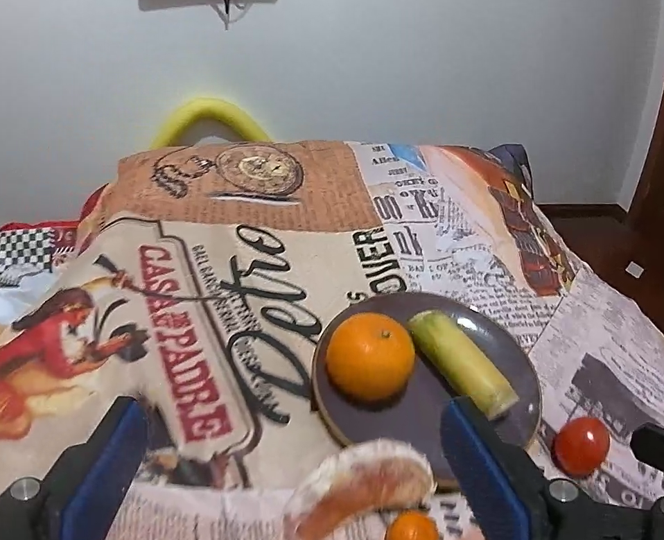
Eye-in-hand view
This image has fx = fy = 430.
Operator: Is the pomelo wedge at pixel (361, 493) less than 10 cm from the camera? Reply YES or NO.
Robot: NO
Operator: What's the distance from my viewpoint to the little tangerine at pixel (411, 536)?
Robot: 21.9 cm
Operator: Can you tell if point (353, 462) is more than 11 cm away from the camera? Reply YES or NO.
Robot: YES
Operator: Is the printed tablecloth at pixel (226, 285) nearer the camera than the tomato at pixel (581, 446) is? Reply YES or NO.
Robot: NO
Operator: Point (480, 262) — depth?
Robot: 48.2 cm
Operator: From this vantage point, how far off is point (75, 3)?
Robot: 91.1 cm
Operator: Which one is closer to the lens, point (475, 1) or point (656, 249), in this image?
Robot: Point (475, 1)
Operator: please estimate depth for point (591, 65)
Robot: 146.4 cm
